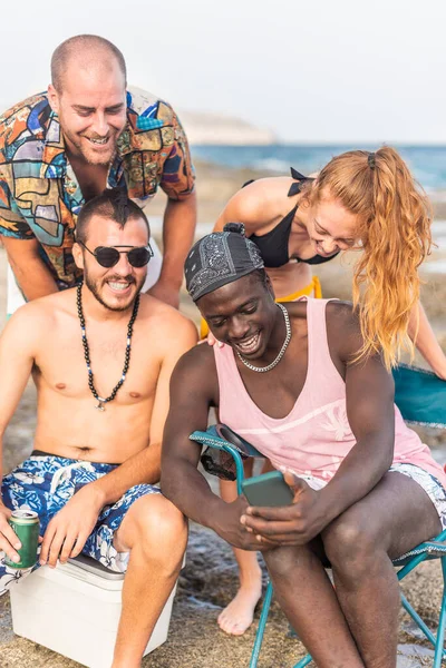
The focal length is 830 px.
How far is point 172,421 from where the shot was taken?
9.60 ft

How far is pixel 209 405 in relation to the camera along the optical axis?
9.89 ft

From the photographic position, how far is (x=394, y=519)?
2.53 m

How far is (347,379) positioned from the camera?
2.84 m

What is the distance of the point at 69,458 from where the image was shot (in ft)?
10.9

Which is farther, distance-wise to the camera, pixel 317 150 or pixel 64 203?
pixel 317 150

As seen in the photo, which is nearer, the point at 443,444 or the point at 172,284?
the point at 172,284

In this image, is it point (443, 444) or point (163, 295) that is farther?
point (443, 444)

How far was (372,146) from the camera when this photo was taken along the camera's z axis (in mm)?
49000

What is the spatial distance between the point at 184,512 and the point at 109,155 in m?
1.60

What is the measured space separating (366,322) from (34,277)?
65.3 inches

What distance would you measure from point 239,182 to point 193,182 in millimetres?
22841

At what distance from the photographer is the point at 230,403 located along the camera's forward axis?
2.99 meters

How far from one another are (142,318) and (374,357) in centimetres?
104

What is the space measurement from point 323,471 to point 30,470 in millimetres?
1161

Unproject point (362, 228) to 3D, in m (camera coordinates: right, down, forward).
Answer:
(0.49, -0.37, 2.91)

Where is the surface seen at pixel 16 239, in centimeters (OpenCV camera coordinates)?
(-94, -43, 374)

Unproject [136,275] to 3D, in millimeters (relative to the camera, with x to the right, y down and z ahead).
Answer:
(-341, -231, 3262)

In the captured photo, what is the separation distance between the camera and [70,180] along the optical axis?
142 inches

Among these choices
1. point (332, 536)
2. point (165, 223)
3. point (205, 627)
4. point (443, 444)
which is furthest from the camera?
point (443, 444)

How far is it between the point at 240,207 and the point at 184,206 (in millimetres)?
710

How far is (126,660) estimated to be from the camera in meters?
2.82

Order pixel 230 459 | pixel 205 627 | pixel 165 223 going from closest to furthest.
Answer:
pixel 230 459
pixel 205 627
pixel 165 223
